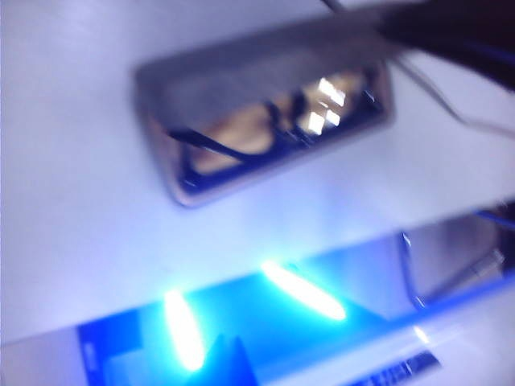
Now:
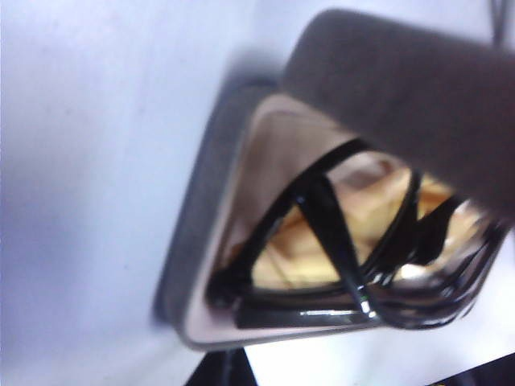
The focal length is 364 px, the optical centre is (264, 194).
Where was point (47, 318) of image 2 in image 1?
[100, 207]
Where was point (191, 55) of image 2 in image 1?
[112, 81]
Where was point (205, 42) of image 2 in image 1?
[115, 73]
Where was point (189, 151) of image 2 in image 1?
[130, 121]
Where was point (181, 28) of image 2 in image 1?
[103, 72]
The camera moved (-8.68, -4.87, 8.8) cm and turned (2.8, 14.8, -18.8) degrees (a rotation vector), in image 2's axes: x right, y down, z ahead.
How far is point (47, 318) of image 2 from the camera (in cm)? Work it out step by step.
Same point in image 1: (100, 207)
Lens distortion: small
Corrected for the turn = (100, 207) rotated by (-2.8, -14.8, 18.8) degrees = (-27, 148)
Parallax in y = 148 − 318 = -170 px
Pixels from centre = 148 − 194 = -46 px
Depth = (focal length × move down − pixels from centre × move ahead) / parallax = (364 × (-4.87) − (-46) × 8.8) / (-170) = (-1772.68 − (-404.8)) / (-170) = -1367.88 / (-170) = 8.0 cm
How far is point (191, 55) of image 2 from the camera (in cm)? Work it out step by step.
Same point in image 1: (112, 81)
Lens distortion: small
Corrected for the turn = (112, 81) rotated by (-2.8, -14.8, 18.8) degrees = (42, 21)
Parallax in x = 42 − 191 = -149 px
Pixels from centre = 42 − 264 = -222 px
Depth = (focal length × move right − pixels from centre × move ahead) / parallax = (364 × (-8.68) − (-222) × 8.8) / (-149) = (-3159.52 − (-1953.6)) / (-149) = -1205.92 / (-149) = 8.1 cm
